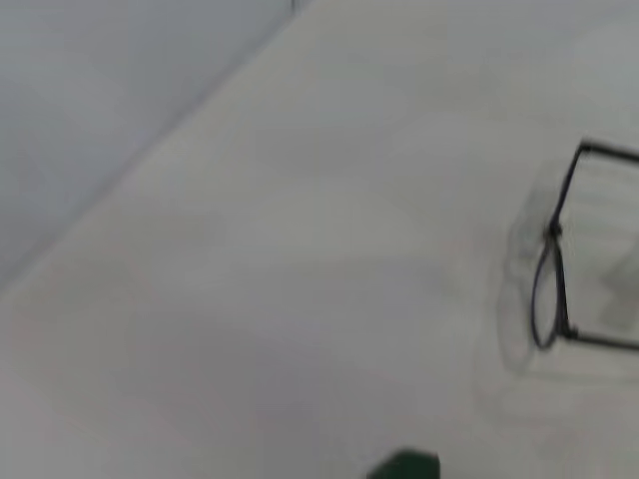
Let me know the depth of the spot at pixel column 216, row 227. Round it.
roughly 17 in

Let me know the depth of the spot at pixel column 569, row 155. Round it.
roughly 18 in

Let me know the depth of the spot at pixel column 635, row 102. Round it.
roughly 19 in

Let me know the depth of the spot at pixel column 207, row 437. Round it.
roughly 13 in

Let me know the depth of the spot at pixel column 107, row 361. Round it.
roughly 14 in

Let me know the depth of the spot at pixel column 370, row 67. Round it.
roughly 20 in

